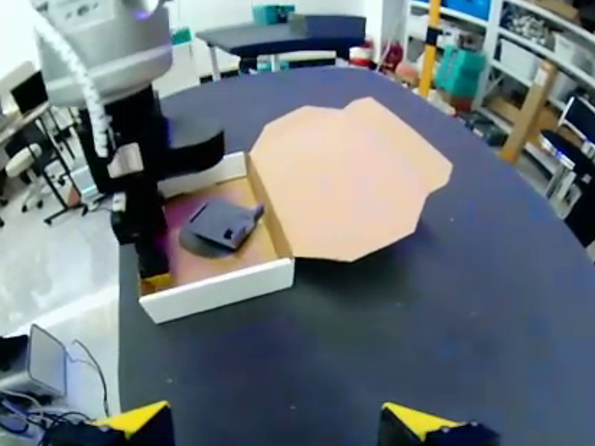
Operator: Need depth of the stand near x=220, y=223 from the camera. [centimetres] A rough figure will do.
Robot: 34 centimeters
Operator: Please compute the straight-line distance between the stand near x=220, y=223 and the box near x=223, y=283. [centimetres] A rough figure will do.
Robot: 10 centimeters
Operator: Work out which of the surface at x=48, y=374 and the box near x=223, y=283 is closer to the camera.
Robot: the box near x=223, y=283
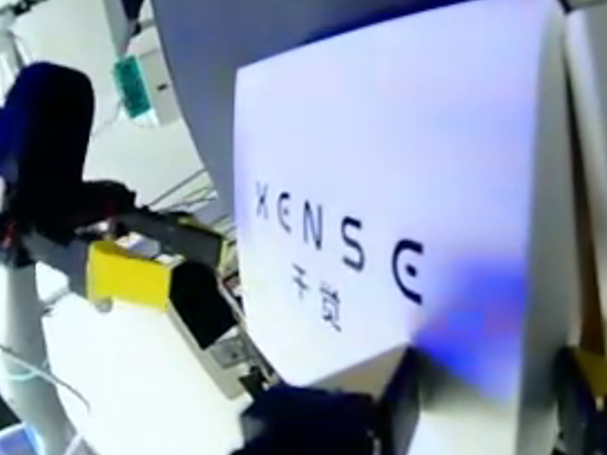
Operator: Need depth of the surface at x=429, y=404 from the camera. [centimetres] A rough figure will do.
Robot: 12 centimeters
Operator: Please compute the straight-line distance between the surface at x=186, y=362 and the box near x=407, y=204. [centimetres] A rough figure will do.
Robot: 361 centimeters
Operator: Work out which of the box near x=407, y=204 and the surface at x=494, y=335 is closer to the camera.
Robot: the surface at x=494, y=335
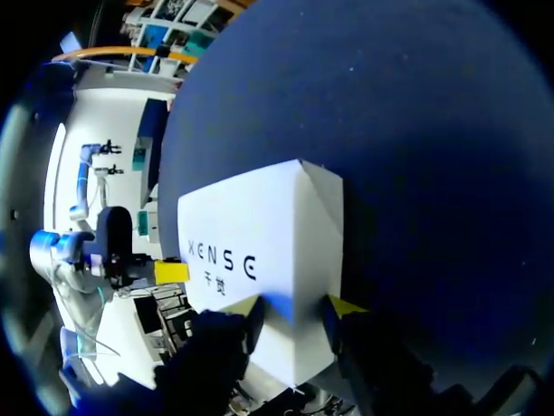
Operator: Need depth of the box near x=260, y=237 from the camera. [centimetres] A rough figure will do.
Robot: 11 centimeters
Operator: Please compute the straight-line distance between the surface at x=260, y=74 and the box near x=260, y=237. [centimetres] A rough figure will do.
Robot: 19 centimeters
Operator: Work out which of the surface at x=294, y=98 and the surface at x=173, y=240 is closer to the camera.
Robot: the surface at x=294, y=98
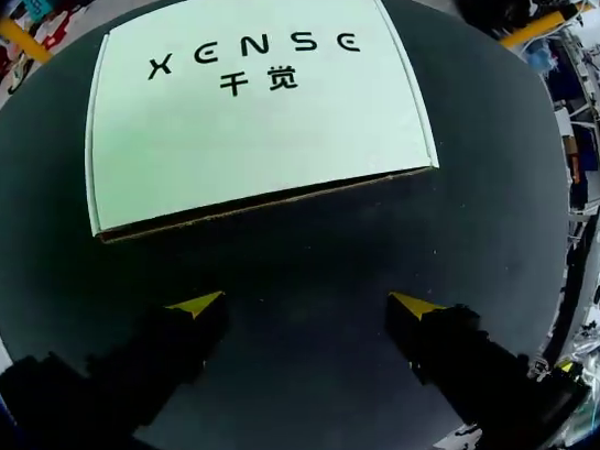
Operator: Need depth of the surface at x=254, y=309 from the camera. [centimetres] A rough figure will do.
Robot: 15 centimeters
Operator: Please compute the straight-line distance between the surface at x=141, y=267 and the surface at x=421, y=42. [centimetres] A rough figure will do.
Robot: 31 centimeters
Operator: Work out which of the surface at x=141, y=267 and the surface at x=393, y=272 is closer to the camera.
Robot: the surface at x=141, y=267
